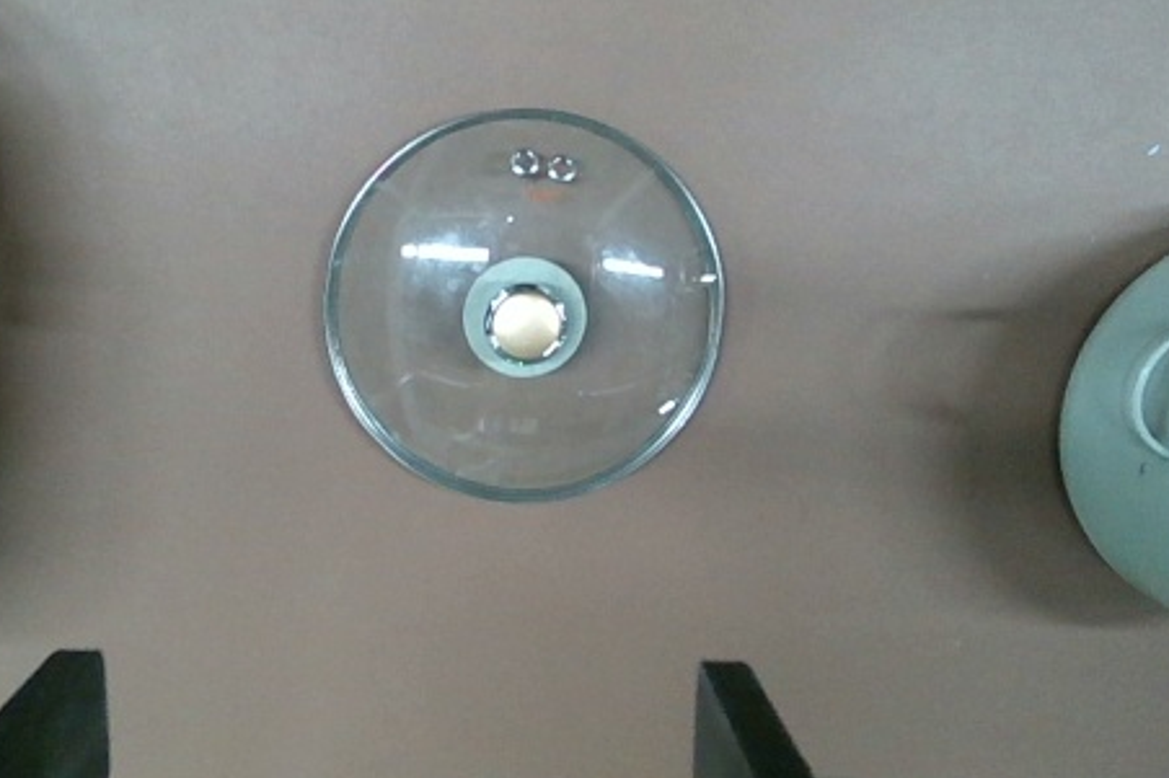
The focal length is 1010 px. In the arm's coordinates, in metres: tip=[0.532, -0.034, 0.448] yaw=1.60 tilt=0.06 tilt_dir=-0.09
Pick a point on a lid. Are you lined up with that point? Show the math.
Lid: at (523, 285)
Going straight down, the gripper lands at: (454, 330)
Offset right in the picture ≈ 0.039 m
Offset up in the picture ≈ 0.031 m
Picture right, in the arm's axes = (cos(yaw), sin(yaw)) = (cos(1.60), sin(1.60)) = (-0.029, 1.000)
Picture up, in the arm's axes = (-sin(yaw), cos(yaw)) = (-1.000, -0.029)
Move = offset right × picture right + offset up × picture up = 0.039 × (-0.029, 1.000) + 0.031 × (-1.000, -0.029) = (-0.032, 0.038) m
Goal = tip + move = (0.532, -0.034) + (-0.032, 0.038) = (0.500, 0.004) m
Distance to move = √((-0.032)² + 0.038²) = 0.050 m
Lined up (within 0.02 m)? 0.050 ≥ 0.02, so no
